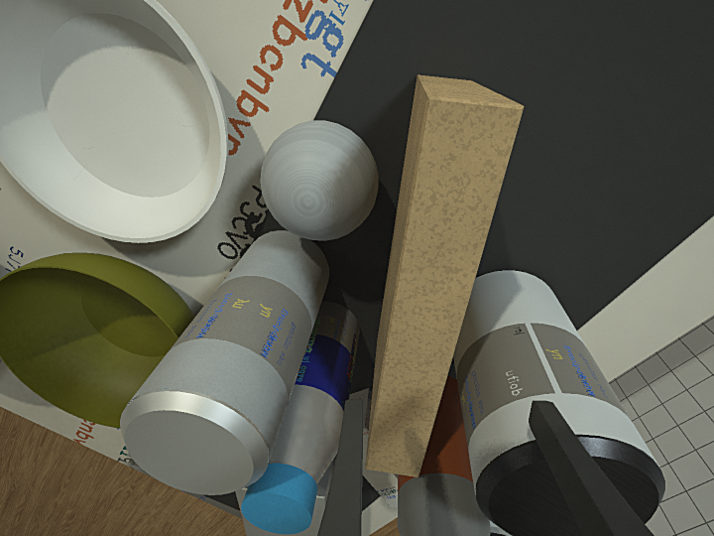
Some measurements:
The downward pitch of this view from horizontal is 60°.
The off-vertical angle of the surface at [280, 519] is 90°.
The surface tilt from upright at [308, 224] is 65°.
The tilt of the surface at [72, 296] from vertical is 56°.
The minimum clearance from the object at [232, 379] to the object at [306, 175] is 15 millimeters.
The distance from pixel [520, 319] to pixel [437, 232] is 91 millimeters.
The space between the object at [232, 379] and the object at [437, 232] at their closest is 36 millimeters.
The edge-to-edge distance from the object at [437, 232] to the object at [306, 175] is 12 millimeters.
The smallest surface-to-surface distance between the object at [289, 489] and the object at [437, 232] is 13 millimeters.
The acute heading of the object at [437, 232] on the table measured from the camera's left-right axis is 85°.
